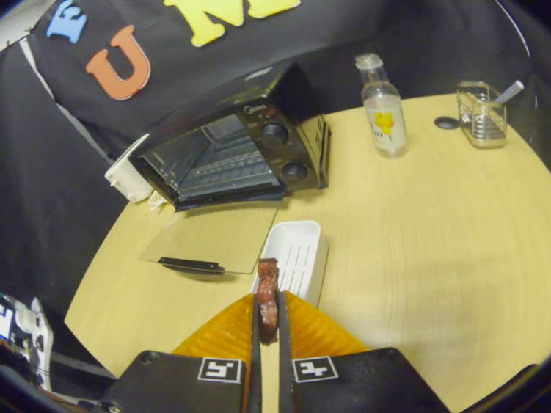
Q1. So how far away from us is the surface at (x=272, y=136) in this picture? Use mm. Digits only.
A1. 294

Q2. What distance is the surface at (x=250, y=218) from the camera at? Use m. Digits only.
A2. 0.417

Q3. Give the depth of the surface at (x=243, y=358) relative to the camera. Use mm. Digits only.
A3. 74

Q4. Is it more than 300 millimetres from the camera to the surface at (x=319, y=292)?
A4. no

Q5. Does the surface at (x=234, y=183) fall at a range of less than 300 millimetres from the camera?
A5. no

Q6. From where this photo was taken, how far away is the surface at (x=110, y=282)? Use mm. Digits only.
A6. 494

